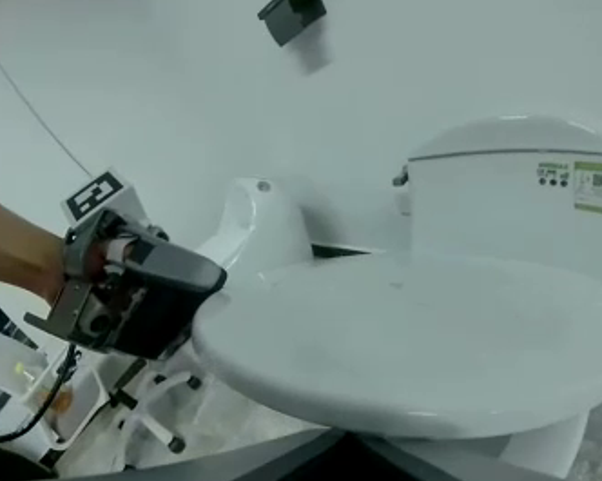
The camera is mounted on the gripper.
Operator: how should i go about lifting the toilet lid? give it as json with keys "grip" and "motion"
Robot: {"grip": "hook under the front rim of the lid", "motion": "swing it up slowly on its hinge towards the tank, and don't let it slam"}
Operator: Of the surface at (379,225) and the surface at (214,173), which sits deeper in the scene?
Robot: the surface at (214,173)
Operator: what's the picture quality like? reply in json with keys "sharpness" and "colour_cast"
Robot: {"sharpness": "a bit soft", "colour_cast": "slightly green-grey"}
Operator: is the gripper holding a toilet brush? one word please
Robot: no
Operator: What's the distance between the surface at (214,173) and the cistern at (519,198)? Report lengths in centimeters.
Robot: 166.4 centimeters
